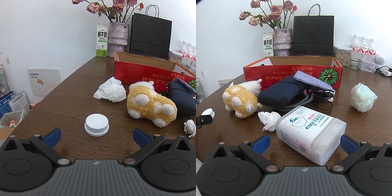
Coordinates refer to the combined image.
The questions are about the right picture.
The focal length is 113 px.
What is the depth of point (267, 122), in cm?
18.7
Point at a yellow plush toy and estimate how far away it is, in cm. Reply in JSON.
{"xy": [240, 100], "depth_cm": 19.3}
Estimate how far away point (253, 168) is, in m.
0.051
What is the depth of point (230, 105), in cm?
21.5
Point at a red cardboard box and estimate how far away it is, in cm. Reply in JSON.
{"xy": [290, 73], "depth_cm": 33.2}
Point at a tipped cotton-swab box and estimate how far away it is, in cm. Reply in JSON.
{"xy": [309, 132], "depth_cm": 13.4}
